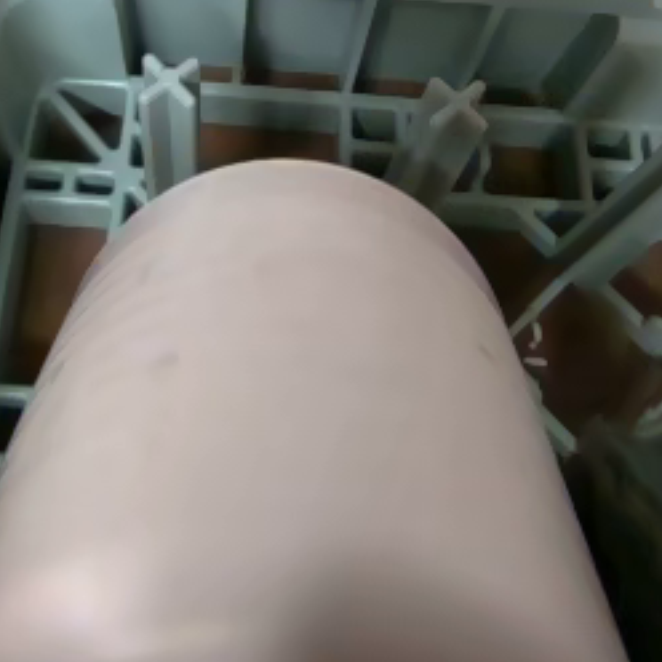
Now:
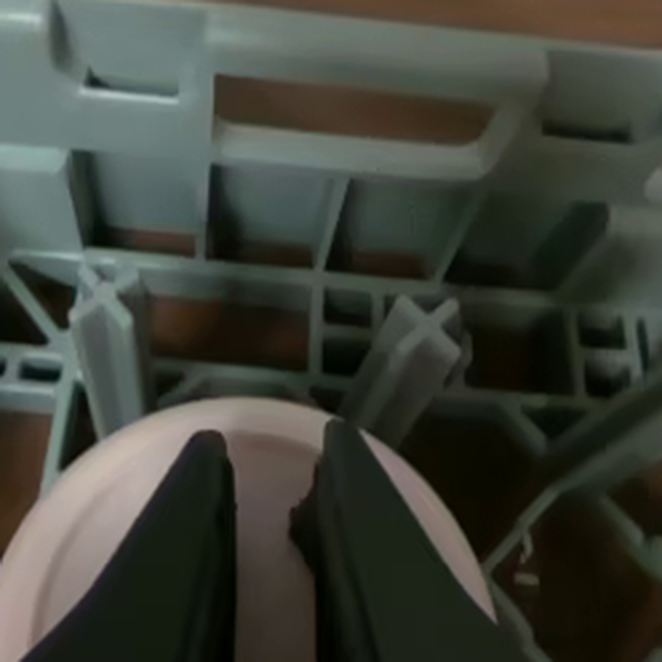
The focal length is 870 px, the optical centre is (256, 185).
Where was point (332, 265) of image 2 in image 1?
[358, 88]
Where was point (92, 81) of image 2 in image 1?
out of view
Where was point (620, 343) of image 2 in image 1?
[626, 155]
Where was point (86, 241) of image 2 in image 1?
[129, 69]
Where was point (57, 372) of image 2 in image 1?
[109, 187]
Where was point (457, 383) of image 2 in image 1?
[476, 188]
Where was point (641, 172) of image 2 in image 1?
out of view
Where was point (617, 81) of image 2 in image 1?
out of view
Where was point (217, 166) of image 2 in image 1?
out of view
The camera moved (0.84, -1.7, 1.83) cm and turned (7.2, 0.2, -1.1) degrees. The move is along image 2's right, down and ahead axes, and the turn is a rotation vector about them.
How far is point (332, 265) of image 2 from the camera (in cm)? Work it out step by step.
In image 1: (358, 88)
Lens distortion: small
Without the rotation = (358, 88) rotated by (-7.2, -0.2, 1.1) degrees = (355, 200)
Shift in y = 200 - 265 = -65 px
Pixels from centre = 200 - 185 = 15 px
Depth = (focal length * move down - pixels from centre * move ahead) / shift = (870 * (-1.7) - 15 * 1.83) / (-65) = (-1479 - 27.45) / (-65) = -1506.45 / (-65) = 23.2 cm
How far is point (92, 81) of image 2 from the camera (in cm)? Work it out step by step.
In image 1: out of view, so can't triangulate
Estimated depth: about 18.0 cm
